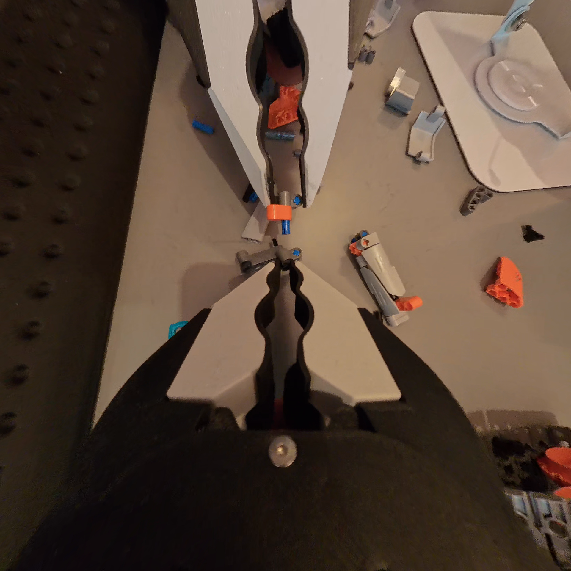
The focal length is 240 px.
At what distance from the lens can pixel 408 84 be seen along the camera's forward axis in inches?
9.09

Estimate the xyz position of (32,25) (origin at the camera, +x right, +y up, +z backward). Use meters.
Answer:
(-0.177, 0.182, -0.167)

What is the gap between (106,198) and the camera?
0.15 m

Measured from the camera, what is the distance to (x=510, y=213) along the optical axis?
216mm

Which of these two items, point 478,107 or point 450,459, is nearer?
point 450,459

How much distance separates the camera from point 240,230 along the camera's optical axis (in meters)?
0.18

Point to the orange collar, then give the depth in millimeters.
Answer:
(278, 212), 134 millimeters

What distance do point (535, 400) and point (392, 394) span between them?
0.649 feet

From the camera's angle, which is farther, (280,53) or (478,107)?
(478,107)

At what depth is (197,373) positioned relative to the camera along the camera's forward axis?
0.07 m

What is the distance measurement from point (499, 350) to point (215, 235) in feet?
0.75

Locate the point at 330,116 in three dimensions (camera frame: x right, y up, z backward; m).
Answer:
(0.022, 0.084, -0.119)

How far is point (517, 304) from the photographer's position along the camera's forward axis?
18.1 centimetres

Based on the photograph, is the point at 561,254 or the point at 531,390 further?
the point at 561,254

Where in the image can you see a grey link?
(266,256)

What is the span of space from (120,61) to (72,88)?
4.0 centimetres

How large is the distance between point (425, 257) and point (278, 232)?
0.12 meters

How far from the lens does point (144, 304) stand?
0.15m

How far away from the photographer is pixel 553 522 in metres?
0.10
